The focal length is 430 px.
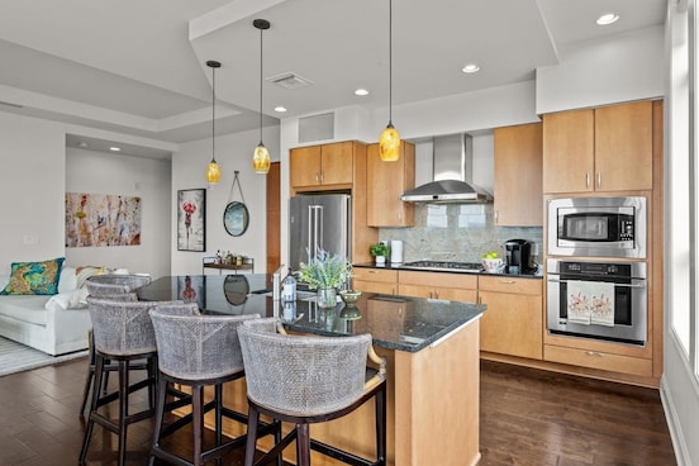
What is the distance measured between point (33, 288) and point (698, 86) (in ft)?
21.7

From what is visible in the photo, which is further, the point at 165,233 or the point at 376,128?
the point at 165,233

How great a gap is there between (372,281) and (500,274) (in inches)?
55.5

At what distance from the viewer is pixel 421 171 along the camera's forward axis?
5115mm

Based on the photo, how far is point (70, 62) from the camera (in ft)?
14.6

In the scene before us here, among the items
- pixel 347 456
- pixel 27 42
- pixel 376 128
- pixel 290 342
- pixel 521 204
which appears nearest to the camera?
pixel 290 342

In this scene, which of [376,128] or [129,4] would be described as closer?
[129,4]

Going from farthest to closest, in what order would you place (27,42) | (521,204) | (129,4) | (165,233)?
1. (165,233)
2. (521,204)
3. (27,42)
4. (129,4)

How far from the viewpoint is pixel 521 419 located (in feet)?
9.43

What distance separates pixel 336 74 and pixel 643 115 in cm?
257

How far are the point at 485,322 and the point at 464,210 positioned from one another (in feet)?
4.38

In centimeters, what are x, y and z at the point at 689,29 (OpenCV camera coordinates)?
(174, -104, 210)

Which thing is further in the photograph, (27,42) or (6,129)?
(6,129)

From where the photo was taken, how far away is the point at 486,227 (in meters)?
4.63

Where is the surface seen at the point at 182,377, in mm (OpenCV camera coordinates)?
(-768, 671, 2017)

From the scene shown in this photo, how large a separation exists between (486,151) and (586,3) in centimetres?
190

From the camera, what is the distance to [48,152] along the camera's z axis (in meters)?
6.13

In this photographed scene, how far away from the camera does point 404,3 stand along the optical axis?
2.56 meters

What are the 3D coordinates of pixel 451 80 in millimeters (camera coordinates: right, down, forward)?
(976, -1456, 4005)

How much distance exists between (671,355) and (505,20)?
2466 millimetres

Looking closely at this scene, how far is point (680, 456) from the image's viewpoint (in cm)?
228

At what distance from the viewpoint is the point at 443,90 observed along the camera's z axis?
14.2ft

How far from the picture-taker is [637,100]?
330cm
